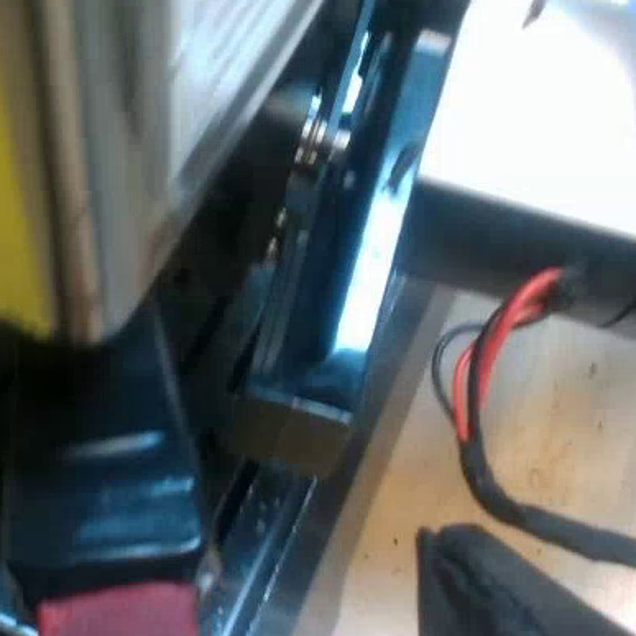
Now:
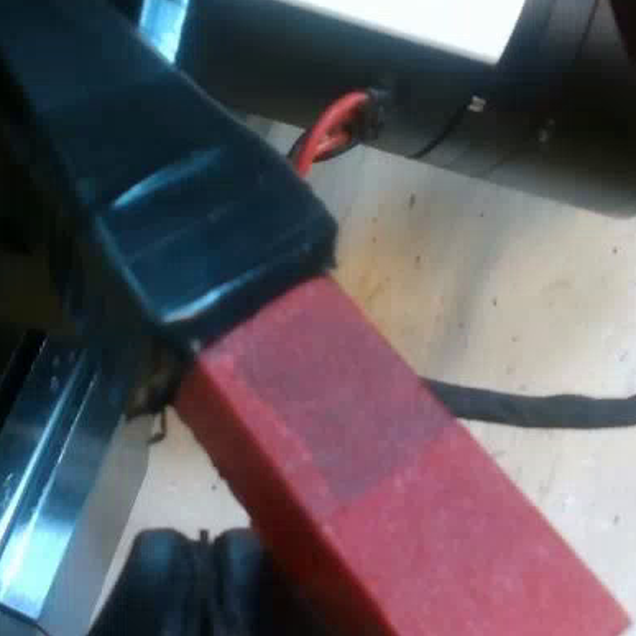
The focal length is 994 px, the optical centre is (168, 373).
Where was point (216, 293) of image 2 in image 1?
moved
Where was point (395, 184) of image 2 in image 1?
[579, 354]
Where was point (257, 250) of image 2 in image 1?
moved
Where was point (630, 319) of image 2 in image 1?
out of view
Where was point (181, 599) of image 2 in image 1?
on the gripper
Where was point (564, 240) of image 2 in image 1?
out of view
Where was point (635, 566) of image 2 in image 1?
out of view
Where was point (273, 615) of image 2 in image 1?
on the gripper
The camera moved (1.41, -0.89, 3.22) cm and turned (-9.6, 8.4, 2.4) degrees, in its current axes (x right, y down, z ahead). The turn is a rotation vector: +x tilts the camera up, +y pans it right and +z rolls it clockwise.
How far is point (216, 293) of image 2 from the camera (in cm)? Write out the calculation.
Match in image 1: it moved, so can't triangulate
Depth ~ 10.1 cm
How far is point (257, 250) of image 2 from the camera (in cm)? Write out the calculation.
Match in image 1: it moved, so can't triangulate
Depth ~ 10.3 cm
